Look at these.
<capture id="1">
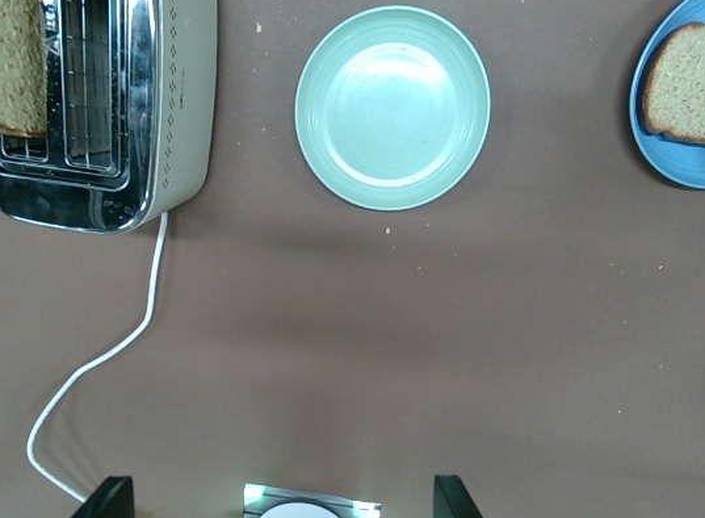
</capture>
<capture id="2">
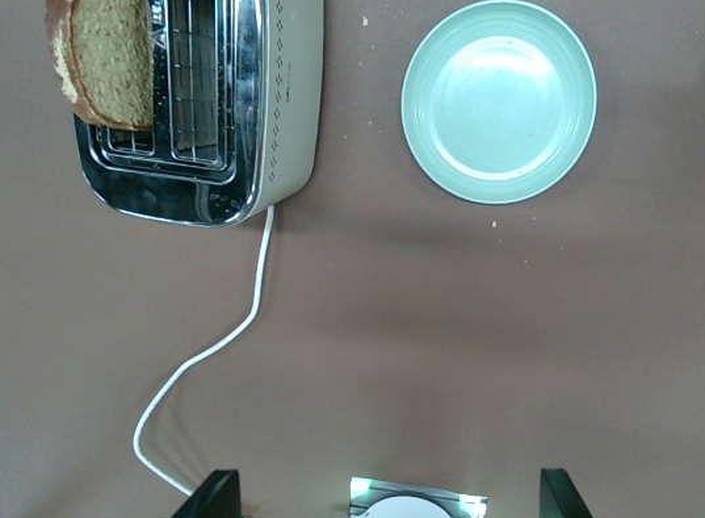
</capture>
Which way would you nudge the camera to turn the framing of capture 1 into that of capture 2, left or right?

left

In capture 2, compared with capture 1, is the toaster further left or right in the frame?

right

